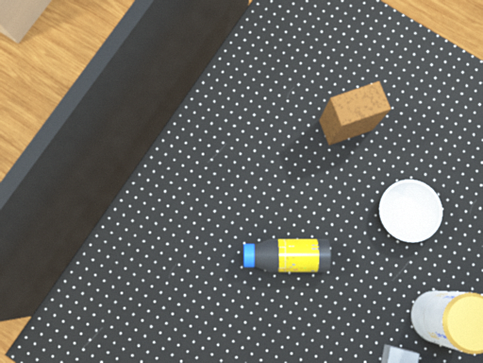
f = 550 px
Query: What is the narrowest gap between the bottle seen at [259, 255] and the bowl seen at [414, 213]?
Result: Approximately 7.5cm
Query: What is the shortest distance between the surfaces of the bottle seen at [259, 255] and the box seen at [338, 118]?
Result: Approximately 13.2cm
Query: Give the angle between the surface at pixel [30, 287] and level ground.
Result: Approximately 90 deg
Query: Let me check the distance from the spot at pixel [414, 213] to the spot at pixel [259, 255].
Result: Approximately 22.2cm
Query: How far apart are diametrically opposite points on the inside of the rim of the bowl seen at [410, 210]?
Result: Approximately 7.7cm
